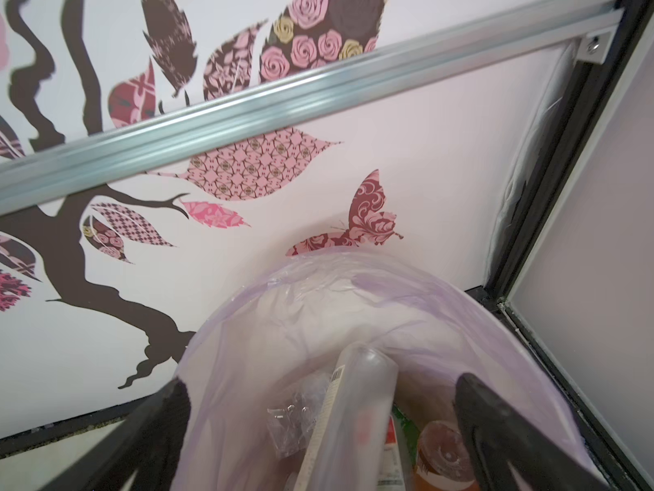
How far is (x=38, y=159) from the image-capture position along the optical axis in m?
0.216

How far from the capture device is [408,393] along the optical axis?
34.6 centimetres

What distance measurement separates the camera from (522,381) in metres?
0.182

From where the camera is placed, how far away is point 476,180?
402 millimetres

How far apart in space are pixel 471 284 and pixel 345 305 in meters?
0.390

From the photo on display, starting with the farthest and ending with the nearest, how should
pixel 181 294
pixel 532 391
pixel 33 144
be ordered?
pixel 181 294 → pixel 33 144 → pixel 532 391

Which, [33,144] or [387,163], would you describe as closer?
[33,144]

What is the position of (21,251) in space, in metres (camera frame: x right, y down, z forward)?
(-0.346, 0.006, 0.302)

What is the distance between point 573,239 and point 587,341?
149 mm

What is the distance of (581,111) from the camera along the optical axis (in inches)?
11.88

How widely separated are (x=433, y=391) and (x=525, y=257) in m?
0.298

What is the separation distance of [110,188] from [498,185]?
1.669 feet

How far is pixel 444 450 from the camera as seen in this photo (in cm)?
27.6

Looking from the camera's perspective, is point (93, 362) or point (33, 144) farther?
point (93, 362)

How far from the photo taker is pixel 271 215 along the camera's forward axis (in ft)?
1.172

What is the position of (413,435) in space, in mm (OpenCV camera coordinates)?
(92, 189, 304)

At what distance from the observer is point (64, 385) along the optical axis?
47.9 cm

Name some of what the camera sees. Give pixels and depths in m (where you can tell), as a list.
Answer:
- blurred clear bottle (355, 408)
- lilac bag (237, 339): 0.259 m
